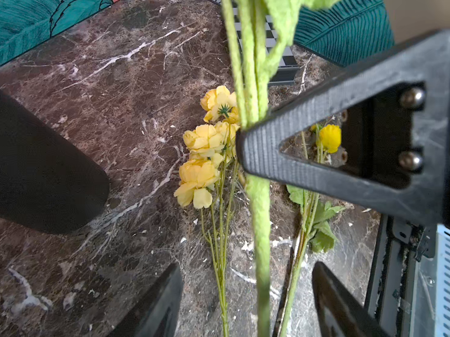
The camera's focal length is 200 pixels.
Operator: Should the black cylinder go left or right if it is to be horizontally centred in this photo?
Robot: right
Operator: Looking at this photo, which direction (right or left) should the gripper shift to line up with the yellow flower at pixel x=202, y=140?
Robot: left
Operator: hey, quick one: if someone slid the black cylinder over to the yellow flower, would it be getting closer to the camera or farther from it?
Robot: farther
